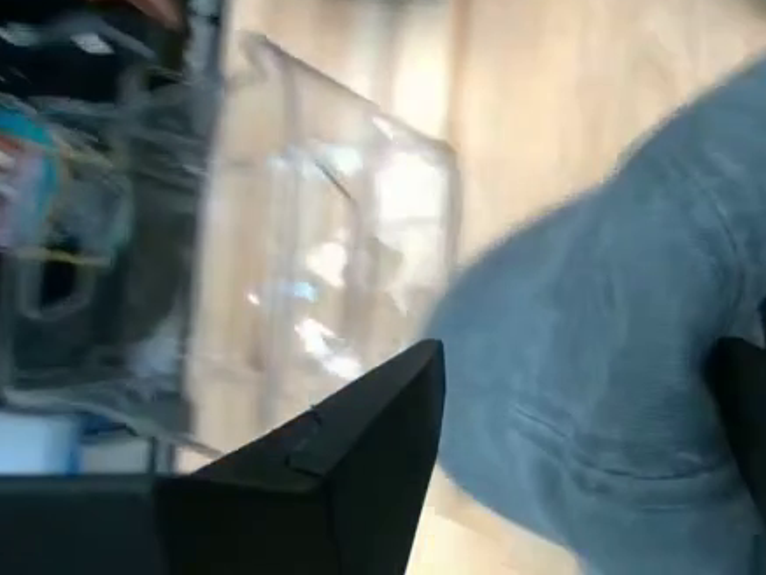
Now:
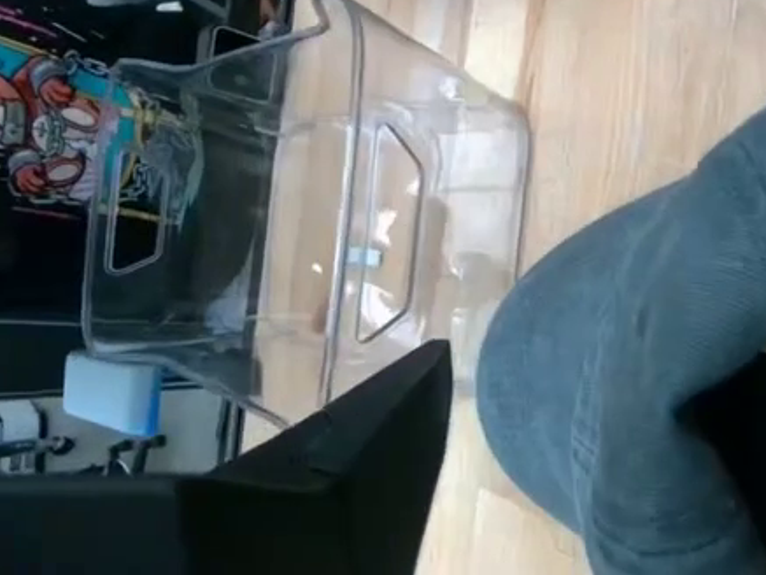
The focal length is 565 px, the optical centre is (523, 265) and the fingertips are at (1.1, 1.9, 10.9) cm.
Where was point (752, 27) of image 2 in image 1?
[647, 73]
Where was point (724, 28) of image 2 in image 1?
[624, 75]
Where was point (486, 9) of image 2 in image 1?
[412, 56]
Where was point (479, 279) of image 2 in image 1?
[416, 310]
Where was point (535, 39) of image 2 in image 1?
[459, 83]
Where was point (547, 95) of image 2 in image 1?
[472, 135]
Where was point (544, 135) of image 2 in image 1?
[471, 172]
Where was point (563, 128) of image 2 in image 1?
[488, 164]
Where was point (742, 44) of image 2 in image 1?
[639, 88]
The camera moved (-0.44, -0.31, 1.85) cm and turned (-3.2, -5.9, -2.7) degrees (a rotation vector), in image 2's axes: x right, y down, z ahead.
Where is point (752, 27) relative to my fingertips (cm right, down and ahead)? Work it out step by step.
In image 1: (647, 73)
Lens distortion: small
Without the rotation = (647, 73) rotated by (3.2, 5.9, 2.7) degrees = (723, 39)
Parallax in x = 723 − 752 = -29 px
Pixels from centre = 723 − 523 = 200 px
Depth = (focal length × move right − pixels from centre × move ahead) / parallax = (565 × (-0.44) − 200 × 1.85) / (-29) = (-248.6 − 370) / (-29) = -618.6 / (-29) = 21.3 cm
Right of the camera = (x − centre x) × depth / focal length = (752 − 523) × 21.3 / 565 = 8.6 cm
Down from the camera = (y − centre y) × depth / focal length = (27 − 265) × 21.3 / 565 = -9.0 cm
From the fingertips = (right, down, depth) − fingertips = (8.6, -9.0, 21.3) − (1.1, 1.9, 10.9) = (7.5, -10.9, 10.4) cm
Is that point where the fingertips would close? no
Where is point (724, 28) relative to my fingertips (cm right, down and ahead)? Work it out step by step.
In image 1: (624, 75)
Lens distortion: small
Without the rotation = (624, 75) rotated by (3.2, 5.9, 2.7) degrees = (698, 40)
Parallax in x = 698 − 724 = -26 px
Pixels from centre = 698 − 523 = 175 px
Depth = (focal length × move right − pixels from centre × move ahead) / parallax = (565 × (-0.44) − 175 × 1.85) / (-26) = (-248.6 − 323.75) / (-26) = -572.35 / (-26) = 22.0 cm
Right of the camera = (x − centre x) × depth / focal length = (724 − 523) × 22.0 / 565 = 7.8 cm
Down from the camera = (y − centre y) × depth / focal length = (28 − 265) × 22.0 / 565 = -9.2 cm
From the fingertips = (right, down, depth) − fingertips = (7.8, -9.2, 22.0) − (1.1, 1.9, 10.9) = (6.7, -11.1, 11.1) cm
Is that point where the fingertips would close? no
